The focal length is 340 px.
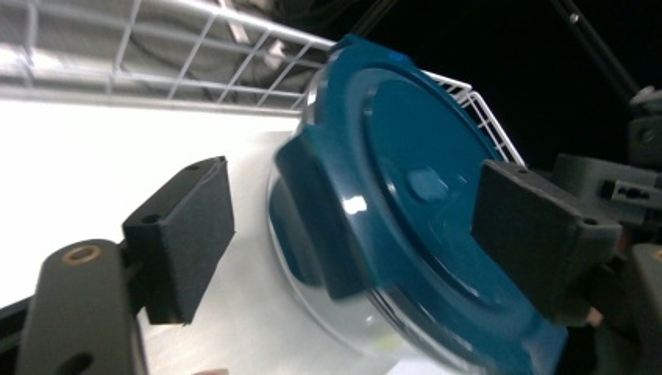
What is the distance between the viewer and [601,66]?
1076 millimetres

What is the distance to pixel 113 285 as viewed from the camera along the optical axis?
57mm

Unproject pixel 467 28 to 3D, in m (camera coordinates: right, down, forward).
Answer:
(0.518, -0.603, 1.279)

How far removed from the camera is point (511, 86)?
1236 mm

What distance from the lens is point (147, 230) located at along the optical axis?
0.065 m

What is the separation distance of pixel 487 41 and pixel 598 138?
0.505 meters

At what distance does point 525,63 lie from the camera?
119.6 centimetres

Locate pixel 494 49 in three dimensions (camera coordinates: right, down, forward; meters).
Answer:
(0.600, -0.511, 1.241)

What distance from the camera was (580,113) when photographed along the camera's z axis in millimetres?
1133

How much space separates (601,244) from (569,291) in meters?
0.013

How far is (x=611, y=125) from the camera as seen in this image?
3.592ft

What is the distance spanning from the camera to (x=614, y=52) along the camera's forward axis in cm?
106.1

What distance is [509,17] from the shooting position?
46.95 inches

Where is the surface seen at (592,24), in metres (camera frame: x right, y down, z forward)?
(0.836, -0.523, 1.076)
